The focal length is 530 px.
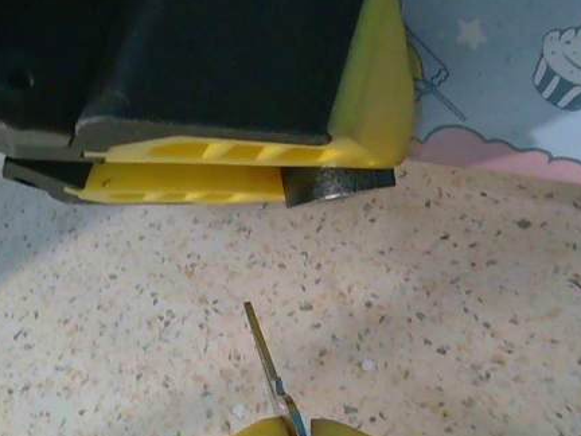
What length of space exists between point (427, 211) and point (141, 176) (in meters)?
0.095

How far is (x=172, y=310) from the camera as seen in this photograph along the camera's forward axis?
0.190 meters

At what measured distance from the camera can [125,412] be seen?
0.170 metres

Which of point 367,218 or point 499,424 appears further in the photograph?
point 367,218

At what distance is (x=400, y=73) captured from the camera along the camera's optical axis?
10.3 cm

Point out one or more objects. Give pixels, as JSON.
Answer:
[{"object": "key", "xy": [265, 359]}]

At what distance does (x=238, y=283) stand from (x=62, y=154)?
0.110 m

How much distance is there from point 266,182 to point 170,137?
55 millimetres

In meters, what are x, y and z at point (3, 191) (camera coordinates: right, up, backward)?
(-0.162, 0.015, -0.298)

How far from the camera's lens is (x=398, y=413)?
13.5 centimetres

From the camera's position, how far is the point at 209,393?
162 millimetres

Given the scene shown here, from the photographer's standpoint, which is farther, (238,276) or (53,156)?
(238,276)

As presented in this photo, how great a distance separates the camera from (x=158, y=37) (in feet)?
0.238

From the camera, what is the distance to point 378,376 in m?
0.144

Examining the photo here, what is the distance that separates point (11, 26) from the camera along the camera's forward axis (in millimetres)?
71

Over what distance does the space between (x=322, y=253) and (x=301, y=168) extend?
0.058m

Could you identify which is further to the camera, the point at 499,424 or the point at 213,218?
the point at 213,218

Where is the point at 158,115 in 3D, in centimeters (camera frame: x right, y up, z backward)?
(-1.8, 1.4, -7.2)
